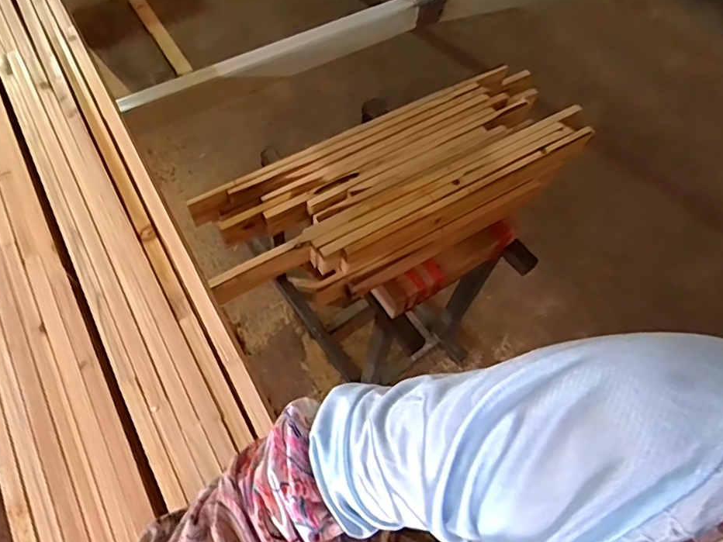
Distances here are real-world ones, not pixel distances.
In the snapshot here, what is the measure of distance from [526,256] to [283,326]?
717mm

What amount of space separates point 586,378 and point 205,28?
6.733 feet

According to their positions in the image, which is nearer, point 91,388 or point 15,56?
point 91,388

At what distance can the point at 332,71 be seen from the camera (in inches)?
71.91

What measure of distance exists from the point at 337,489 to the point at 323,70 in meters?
1.727

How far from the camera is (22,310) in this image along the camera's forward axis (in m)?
0.438

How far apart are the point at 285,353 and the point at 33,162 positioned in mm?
954

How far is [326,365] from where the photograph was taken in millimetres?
1391

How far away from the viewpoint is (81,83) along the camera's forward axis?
0.548m

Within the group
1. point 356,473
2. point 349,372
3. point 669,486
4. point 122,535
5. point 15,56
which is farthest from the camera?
point 349,372

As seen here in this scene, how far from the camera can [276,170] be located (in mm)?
834

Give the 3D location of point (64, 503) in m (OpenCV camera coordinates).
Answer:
(-0.220, 0.171, 0.382)

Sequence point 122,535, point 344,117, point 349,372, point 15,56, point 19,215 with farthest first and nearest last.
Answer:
1. point 344,117
2. point 349,372
3. point 15,56
4. point 19,215
5. point 122,535

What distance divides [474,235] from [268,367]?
74.7cm

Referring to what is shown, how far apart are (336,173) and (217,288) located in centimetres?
28.8

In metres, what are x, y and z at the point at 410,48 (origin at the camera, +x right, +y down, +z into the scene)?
(0.173, -0.781, 1.755)

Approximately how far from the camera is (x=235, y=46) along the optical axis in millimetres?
1863

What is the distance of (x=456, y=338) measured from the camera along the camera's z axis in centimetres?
139.6

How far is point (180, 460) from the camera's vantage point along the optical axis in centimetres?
40.1

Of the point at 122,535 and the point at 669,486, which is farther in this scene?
the point at 122,535

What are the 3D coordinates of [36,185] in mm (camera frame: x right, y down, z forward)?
(-324, -85, 490)

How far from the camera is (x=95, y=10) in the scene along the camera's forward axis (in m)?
1.833
